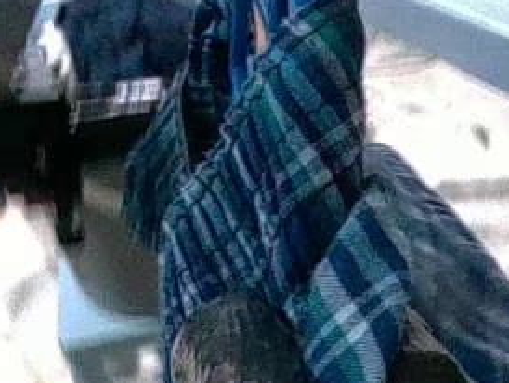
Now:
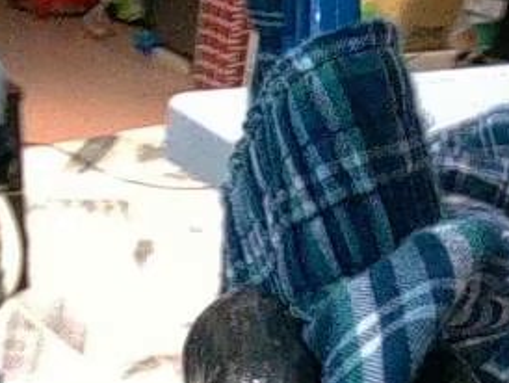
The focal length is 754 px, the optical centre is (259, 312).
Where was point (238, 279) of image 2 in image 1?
on the gripper
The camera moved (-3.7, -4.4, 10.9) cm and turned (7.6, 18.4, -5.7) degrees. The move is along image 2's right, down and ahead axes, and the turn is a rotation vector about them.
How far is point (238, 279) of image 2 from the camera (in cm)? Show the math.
In image 1: it moves with the camera, so can't triangulate
Depth ~ 9.5 cm
